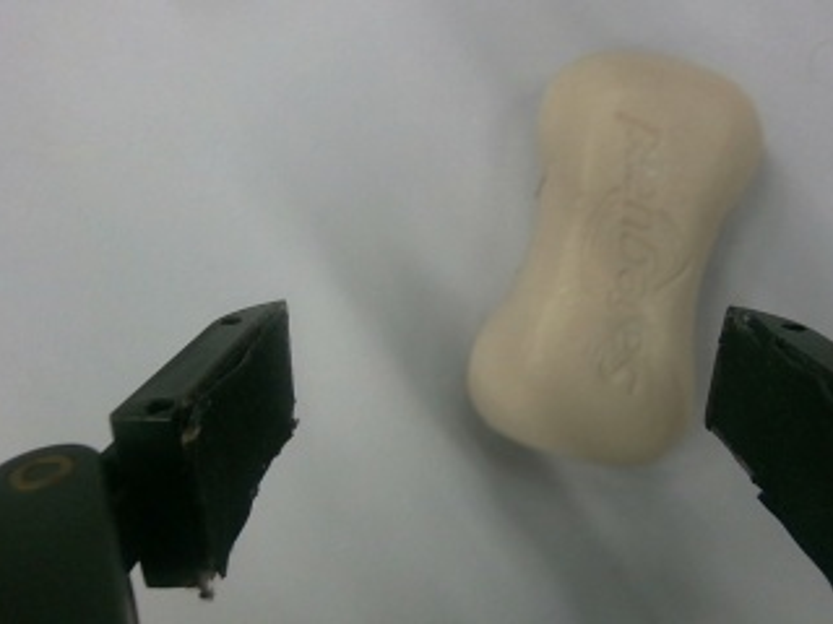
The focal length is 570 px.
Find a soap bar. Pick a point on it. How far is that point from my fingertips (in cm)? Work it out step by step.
Where the fingertips would meet: pixel (488, 344), depth ≈ 11.2 cm
Soap bar: pixel (618, 261), depth ≈ 11.7 cm
Forward = object depth - fingertip depth = 11.7 - 11.2 = 0.5 cm
Right of the fingertips ≈ 2.7 cm
Down from the fingertips ≈ -1.7 cm
Straight-line distance = √(forward² + right² + down²) = √(0.5² + 2.7² + (-1.7)²) = 3.2 cm
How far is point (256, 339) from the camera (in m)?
0.086
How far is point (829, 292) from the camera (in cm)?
14.7
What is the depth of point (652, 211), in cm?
11.7
